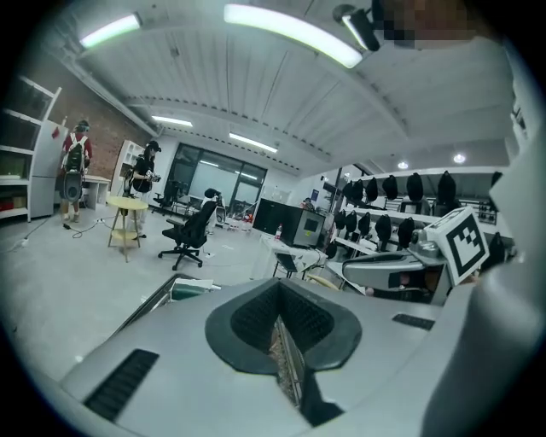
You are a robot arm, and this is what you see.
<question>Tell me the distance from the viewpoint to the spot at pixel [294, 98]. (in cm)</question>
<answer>158.6 centimetres</answer>
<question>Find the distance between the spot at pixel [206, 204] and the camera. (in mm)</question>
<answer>1559 millimetres</answer>
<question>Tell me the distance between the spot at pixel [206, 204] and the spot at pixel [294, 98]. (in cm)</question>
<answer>206.7 centimetres</answer>
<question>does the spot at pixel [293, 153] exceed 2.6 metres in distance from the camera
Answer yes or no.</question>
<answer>Yes</answer>
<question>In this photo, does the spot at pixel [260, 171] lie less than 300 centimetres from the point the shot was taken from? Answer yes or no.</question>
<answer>No</answer>
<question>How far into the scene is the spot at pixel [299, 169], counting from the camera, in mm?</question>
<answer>4593 millimetres</answer>
